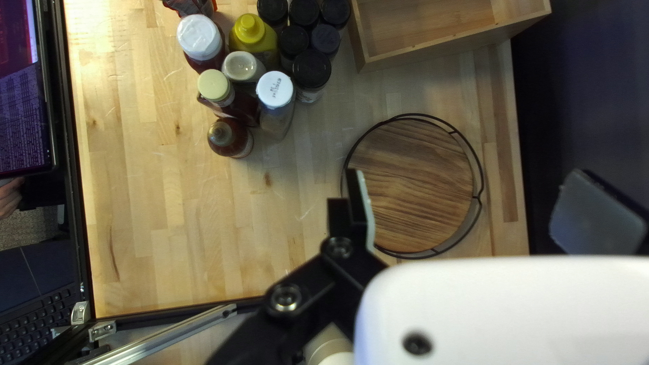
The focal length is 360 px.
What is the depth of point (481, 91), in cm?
64.4
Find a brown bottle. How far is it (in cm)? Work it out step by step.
Position in the image: (231, 141)
Endpoints: (224, 156), (236, 121)
Size in pixels = √((236 - 224)² + (156 - 121)²) = 37 px
Actual size ≈ 5.1 cm
Depth = focal length · actual size / size in pixels = 360 · 5.1 / 37 = 49.6 cm
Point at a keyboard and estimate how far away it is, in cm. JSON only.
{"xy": [28, 323], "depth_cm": 75.2}
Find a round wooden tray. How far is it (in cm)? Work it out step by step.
Position in the image: (409, 155)
Endpoints: (395, 120), (444, 250)
Size in pixels = √((444 - 395)² + (250 - 120)²) = 139 px
Actual size ≈ 24.4 cm
Depth = focal length · actual size / size in pixels = 360 · 24.4 / 139 = 63.2 cm
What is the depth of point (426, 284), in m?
0.075
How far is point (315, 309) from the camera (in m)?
0.098
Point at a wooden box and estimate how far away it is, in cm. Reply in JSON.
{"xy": [404, 30], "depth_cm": 62.3}
